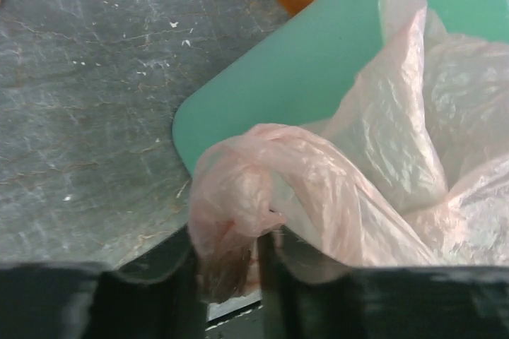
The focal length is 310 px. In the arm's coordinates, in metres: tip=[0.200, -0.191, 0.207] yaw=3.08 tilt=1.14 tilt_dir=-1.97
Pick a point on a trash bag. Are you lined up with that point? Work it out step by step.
Trash bag: pixel (394, 181)
Going straight down, the gripper lands at: (124, 213)
Error right in the picture ≈ 0.077 m
Error up in the picture ≈ 0.014 m
Picture right, in the arm's axes = (cos(yaw), sin(yaw)) = (cos(3.08), sin(3.08)) = (-0.998, 0.062)
Picture up, in the arm's axes = (-sin(yaw), cos(yaw)) = (-0.062, -0.998)
Move = error right × picture right + error up × picture up = 0.077 × (-0.998, 0.062) + 0.014 × (-0.062, -0.998) = (-0.078, -0.009) m
Goal = tip + move = (0.200, -0.191) + (-0.078, -0.009) = (0.122, -0.200) m
Distance to move = √((-0.078)² + (-0.009)²) = 0.079 m
Lined up (within 0.02 m)? 0.079 ≥ 0.02, so no
